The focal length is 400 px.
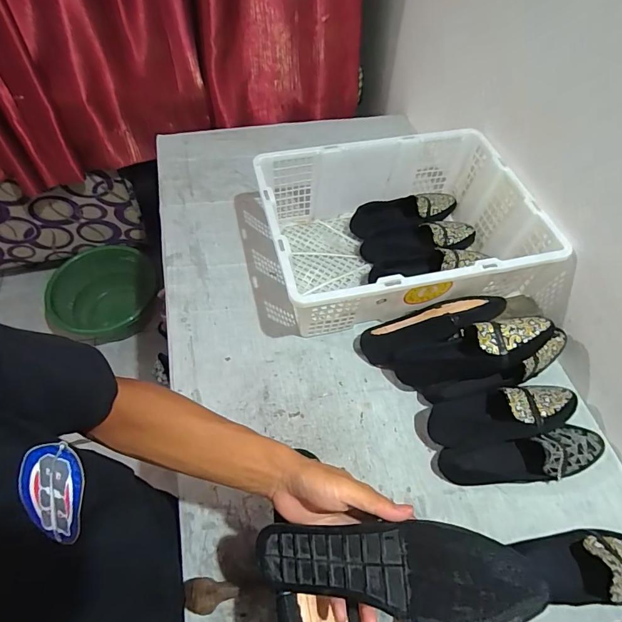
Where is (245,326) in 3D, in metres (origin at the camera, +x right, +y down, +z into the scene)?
(-0.122, 0.029, 0.732)

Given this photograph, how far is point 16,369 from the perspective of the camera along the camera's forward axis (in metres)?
0.282

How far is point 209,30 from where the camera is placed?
0.908 meters

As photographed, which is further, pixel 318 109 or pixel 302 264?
pixel 318 109

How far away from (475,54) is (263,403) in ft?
3.960

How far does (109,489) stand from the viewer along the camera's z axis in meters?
0.362

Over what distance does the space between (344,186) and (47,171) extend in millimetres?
859

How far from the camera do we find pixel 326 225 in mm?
885

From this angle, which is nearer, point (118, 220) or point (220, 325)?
point (220, 325)

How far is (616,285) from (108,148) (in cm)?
126.1

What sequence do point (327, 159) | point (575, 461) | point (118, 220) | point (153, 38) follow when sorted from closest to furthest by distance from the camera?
point (575, 461) → point (327, 159) → point (153, 38) → point (118, 220)

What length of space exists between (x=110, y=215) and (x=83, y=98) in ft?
1.381

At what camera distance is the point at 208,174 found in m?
0.945

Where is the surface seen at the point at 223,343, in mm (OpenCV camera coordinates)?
(-159, 58, 710)

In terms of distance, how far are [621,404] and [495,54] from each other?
1.038 meters

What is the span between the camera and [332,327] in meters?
0.740

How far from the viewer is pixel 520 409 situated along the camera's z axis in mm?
621

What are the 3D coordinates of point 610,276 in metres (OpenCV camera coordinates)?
(0.451, -0.052, 0.624)

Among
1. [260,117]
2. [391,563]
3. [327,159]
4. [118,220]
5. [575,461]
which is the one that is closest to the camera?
[391,563]

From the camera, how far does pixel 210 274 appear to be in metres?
0.789

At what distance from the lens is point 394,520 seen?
33.4cm

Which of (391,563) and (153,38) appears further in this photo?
(153,38)

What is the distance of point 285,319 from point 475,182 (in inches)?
19.59
